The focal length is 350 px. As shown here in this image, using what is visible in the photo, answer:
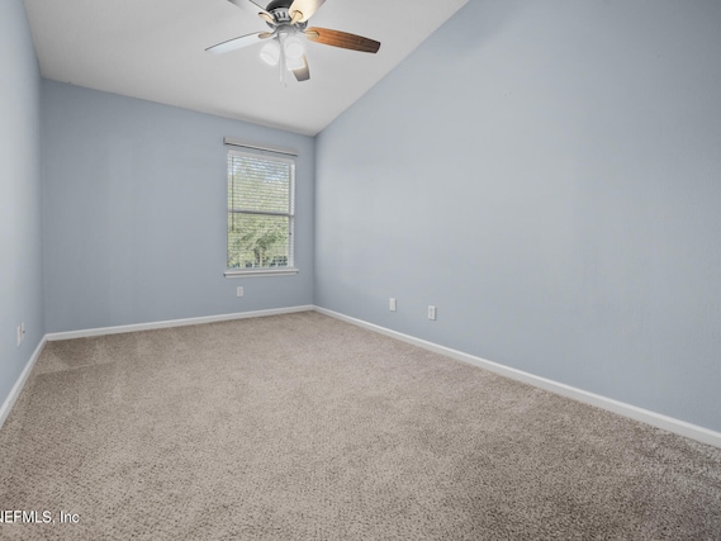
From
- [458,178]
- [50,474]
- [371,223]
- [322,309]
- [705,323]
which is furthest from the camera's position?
[322,309]

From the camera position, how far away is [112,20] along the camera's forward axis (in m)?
2.48

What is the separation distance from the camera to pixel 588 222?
211 centimetres

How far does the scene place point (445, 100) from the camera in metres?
2.94

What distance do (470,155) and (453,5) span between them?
1.18 meters

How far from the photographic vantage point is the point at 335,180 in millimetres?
4319

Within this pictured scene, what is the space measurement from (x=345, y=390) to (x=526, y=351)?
128 cm

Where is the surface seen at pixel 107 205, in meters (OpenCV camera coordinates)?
(-2.52, -0.64, 3.35)

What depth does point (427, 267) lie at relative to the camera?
313cm

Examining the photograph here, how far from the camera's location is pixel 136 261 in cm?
353

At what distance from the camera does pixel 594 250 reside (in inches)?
82.4

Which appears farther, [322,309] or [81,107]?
[322,309]

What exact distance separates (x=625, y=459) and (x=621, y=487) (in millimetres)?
249

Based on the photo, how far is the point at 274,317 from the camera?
14.1ft

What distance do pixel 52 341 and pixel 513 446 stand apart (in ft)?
12.6

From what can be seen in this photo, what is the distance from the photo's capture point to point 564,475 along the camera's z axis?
144 cm

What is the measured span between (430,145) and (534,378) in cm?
205

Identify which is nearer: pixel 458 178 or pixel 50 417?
pixel 50 417

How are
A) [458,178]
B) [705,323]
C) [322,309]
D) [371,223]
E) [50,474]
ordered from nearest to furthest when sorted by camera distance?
[50,474] → [705,323] → [458,178] → [371,223] → [322,309]

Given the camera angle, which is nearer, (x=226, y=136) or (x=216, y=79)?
(x=216, y=79)

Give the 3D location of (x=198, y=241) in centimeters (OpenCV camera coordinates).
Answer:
(-186, -33, 389)

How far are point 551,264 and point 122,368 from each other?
311 cm

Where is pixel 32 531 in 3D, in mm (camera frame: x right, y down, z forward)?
(-1036, 824, 1054)
